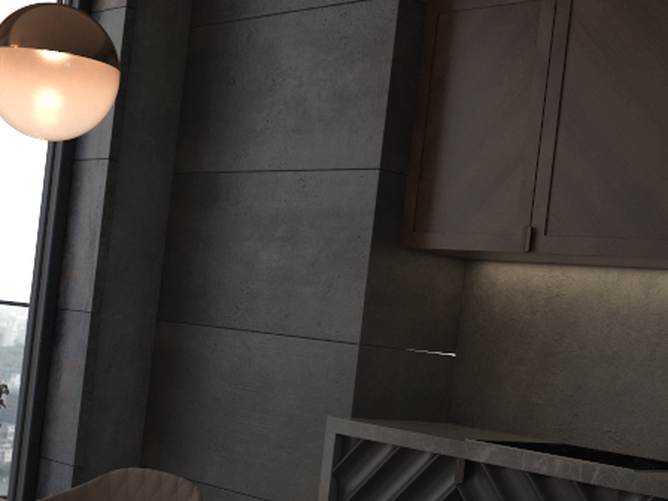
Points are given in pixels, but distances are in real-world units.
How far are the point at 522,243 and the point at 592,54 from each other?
0.62m

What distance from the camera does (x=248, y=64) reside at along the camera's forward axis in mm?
5104

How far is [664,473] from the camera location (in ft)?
11.8

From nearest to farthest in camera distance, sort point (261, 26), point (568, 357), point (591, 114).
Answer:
point (591, 114)
point (568, 357)
point (261, 26)

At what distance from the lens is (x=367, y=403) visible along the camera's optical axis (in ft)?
14.8

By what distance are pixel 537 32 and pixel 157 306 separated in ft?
6.47

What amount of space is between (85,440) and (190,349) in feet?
1.77

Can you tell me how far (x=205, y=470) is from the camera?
4.99 meters

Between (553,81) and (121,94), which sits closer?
(553,81)

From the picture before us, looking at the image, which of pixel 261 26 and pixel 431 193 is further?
pixel 261 26

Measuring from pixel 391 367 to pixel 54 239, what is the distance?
1.56 meters

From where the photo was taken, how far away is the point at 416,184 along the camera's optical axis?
4556mm

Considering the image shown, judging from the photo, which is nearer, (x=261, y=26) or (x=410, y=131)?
(x=410, y=131)

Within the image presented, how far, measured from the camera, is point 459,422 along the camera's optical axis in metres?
4.73

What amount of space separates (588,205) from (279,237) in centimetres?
127

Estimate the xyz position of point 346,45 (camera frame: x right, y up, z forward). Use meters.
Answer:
(0.04, 0.72, 4.70)

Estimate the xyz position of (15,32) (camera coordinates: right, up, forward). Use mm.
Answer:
(-536, 366, 2236)

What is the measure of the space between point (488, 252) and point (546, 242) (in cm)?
28

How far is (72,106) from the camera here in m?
2.25

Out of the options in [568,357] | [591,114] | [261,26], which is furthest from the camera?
[261,26]

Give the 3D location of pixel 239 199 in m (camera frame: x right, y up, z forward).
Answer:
(-0.36, 0.19, 5.04)

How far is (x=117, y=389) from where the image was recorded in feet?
17.1

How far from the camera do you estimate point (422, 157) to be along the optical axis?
456cm
